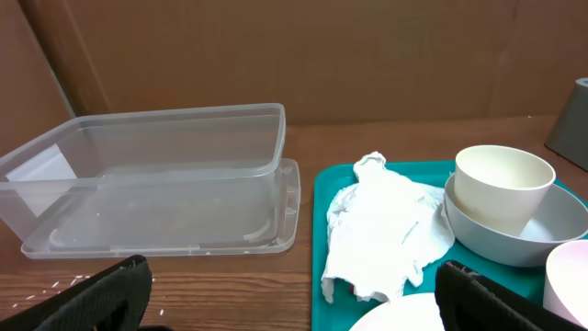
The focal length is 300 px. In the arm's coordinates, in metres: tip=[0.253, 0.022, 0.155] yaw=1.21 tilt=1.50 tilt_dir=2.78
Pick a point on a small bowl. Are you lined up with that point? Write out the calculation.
Small bowl: at (571, 285)
Going straight down, the gripper lands: below the image
Offset right in the image ≈ 0.211 m
Offset up in the image ≈ 0.090 m
Image right, in the arm's axes = (cos(yaw), sin(yaw)) = (cos(1.21), sin(1.21)) = (0.353, 0.936)
Image up, in the arm's axes = (-sin(yaw), cos(yaw)) = (-0.936, 0.353)
Move = offset right × image right + offset up × image up = 0.211 × (0.353, 0.936) + 0.090 × (-0.936, 0.353) = (-0.010, 0.229) m
New position = tip + move = (0.253, 0.022) + (-0.010, 0.229) = (0.243, 0.251) m
Length of the move = √((-0.010)² + 0.229²) = 0.229 m
Lined up (within 0.02 m)? 0.229 ≥ 0.02, so no
